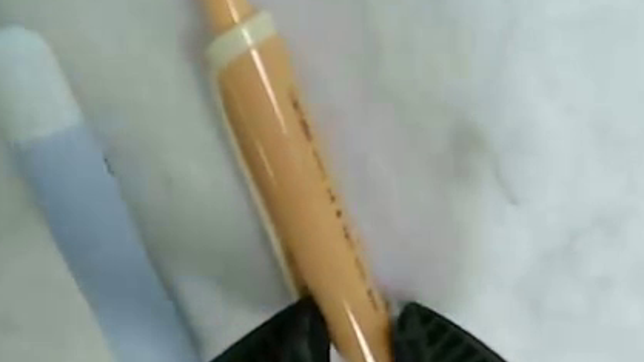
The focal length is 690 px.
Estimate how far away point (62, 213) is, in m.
0.118
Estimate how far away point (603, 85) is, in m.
0.114
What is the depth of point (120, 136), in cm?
11.8
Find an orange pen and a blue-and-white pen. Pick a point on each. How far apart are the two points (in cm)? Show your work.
Orange pen: at (284, 150), depth ≈ 11.5 cm
Blue-and-white pen: at (96, 227), depth ≈ 12.0 cm
Gap in the image plane ≈ 3.5 cm
Depth gap = 12.0 − 11.5 = 0.5 cm
Distance = √(gap in the image plane² + depth gap²) = √(3.5² + 0.5²) = 3.5 cm
